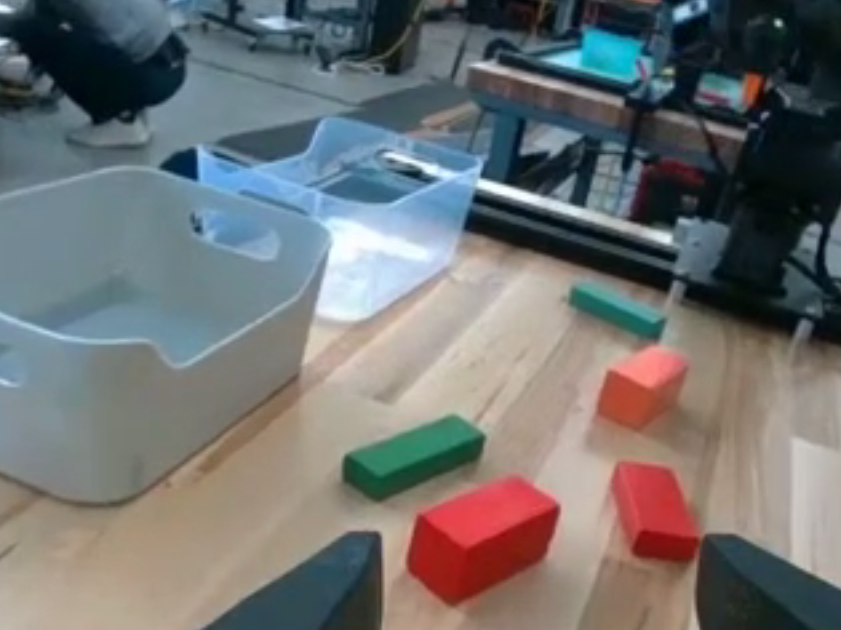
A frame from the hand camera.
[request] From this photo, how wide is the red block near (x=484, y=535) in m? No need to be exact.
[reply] 0.04
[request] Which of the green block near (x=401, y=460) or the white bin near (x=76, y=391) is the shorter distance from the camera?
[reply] white bin
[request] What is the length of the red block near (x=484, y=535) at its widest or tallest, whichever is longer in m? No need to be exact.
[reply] 0.07
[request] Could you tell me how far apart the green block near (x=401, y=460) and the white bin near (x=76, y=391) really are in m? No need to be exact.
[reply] 0.15
